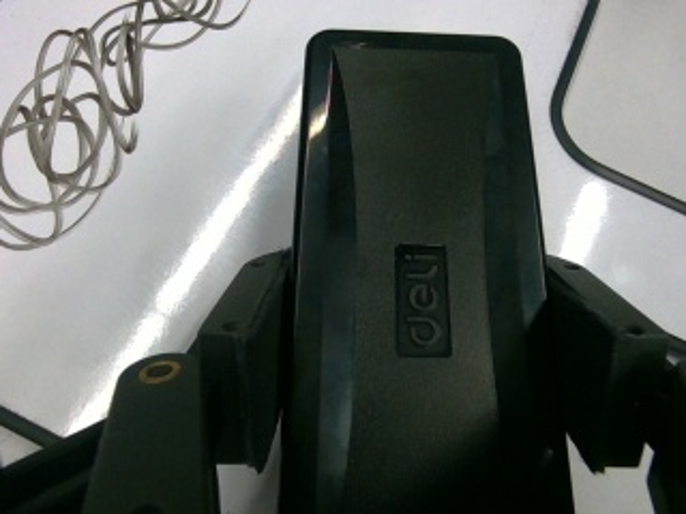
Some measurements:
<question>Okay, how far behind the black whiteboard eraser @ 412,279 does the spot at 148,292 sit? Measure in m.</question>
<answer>Around 0.037 m, I think.</answer>
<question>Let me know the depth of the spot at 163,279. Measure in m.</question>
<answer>Somewhere near 0.116 m.</answer>
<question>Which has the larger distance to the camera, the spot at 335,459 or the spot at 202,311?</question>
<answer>the spot at 202,311</answer>
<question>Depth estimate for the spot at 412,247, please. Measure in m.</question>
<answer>Maybe 0.079 m.</answer>
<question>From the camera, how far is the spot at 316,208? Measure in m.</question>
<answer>I'd estimate 0.082 m.</answer>
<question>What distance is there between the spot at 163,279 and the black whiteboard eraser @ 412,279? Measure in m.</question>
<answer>My estimate is 0.067 m.</answer>
